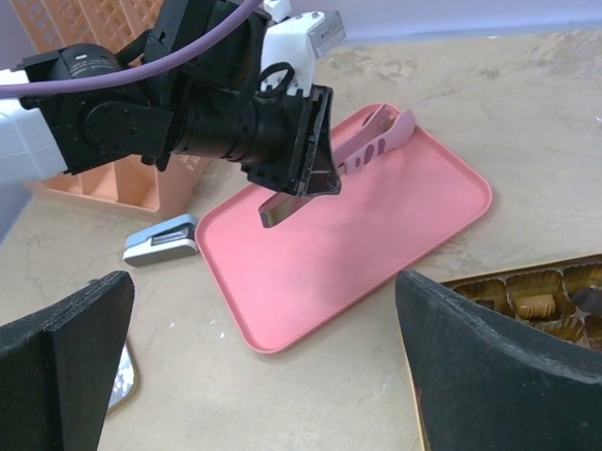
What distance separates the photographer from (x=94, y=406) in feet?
0.365

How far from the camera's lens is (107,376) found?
0.398ft

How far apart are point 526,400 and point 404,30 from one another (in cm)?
68.0

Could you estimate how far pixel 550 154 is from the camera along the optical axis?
1.609ft

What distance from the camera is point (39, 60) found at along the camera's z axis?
27.7 centimetres

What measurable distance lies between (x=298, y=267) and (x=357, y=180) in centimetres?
13.1

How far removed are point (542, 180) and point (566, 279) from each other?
137 millimetres

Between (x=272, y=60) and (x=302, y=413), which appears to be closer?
(x=272, y=60)

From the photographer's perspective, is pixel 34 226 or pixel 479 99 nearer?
pixel 479 99

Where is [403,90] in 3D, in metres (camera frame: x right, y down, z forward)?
(0.133, -0.178, 0.604)

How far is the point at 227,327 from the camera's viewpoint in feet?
1.645

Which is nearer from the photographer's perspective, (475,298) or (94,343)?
(94,343)

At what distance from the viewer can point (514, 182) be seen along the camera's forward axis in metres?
0.486

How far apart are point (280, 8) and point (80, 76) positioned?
19.1 centimetres

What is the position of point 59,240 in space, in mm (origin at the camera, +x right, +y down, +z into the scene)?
(-379, 24, 673)

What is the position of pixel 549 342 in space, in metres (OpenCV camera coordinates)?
(0.048, 0.022, 0.089)

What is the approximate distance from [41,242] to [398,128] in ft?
1.860

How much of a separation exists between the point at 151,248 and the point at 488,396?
53.0 centimetres

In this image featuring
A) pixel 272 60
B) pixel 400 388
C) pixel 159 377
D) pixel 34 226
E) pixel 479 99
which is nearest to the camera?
pixel 272 60

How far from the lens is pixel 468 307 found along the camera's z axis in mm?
109

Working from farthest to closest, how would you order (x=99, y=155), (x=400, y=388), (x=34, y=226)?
(x=34, y=226), (x=400, y=388), (x=99, y=155)

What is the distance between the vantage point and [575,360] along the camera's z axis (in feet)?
0.248

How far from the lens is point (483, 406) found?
0.091 meters
